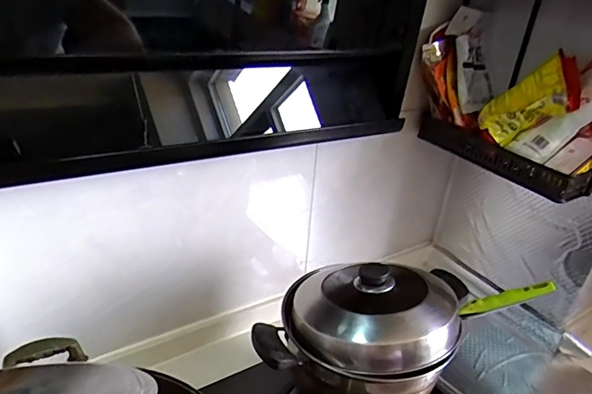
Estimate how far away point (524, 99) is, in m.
0.802
